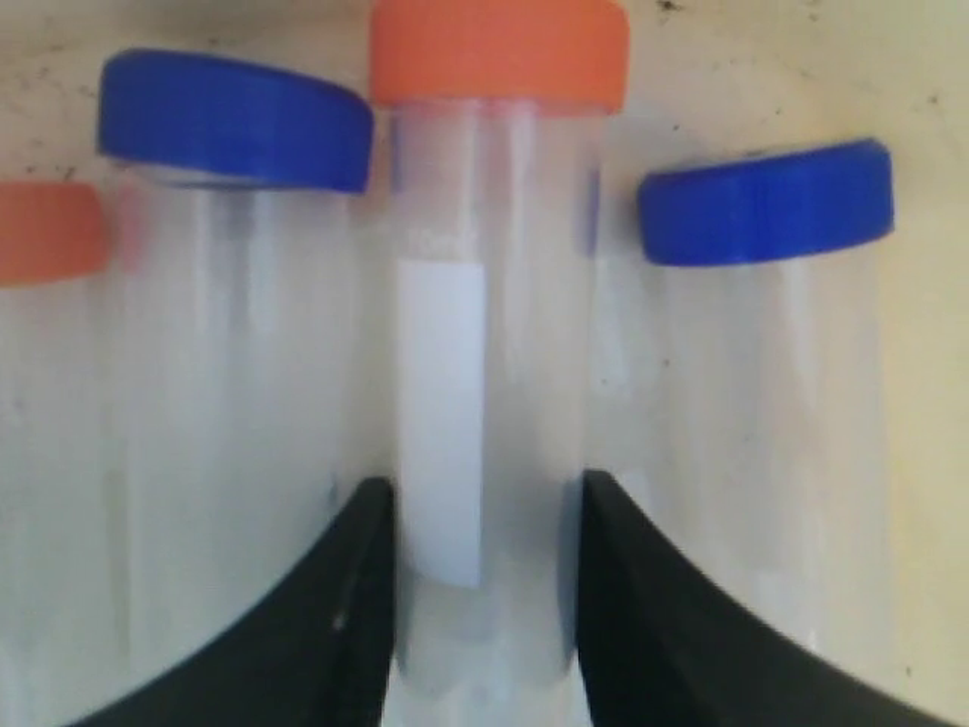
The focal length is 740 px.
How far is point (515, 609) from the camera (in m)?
0.107
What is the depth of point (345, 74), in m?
0.110
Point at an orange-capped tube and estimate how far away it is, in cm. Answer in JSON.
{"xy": [503, 90], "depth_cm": 8.9}
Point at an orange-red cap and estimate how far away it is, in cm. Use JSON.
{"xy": [52, 223], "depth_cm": 10.1}
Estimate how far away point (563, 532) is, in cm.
10.7
